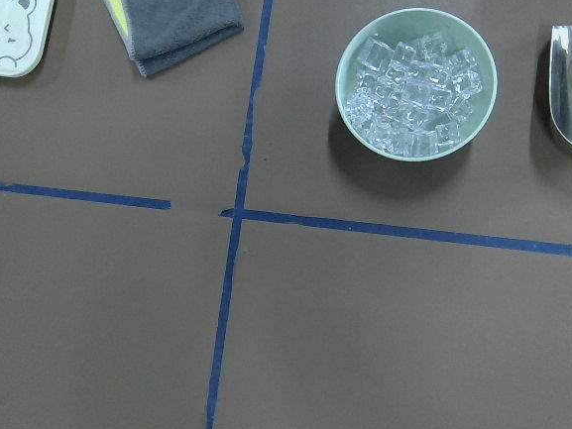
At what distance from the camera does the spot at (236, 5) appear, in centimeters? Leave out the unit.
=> 47.2
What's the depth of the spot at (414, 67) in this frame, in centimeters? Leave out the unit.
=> 40.9
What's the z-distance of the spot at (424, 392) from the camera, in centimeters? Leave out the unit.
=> 41.9
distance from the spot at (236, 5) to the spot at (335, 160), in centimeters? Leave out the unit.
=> 19.1
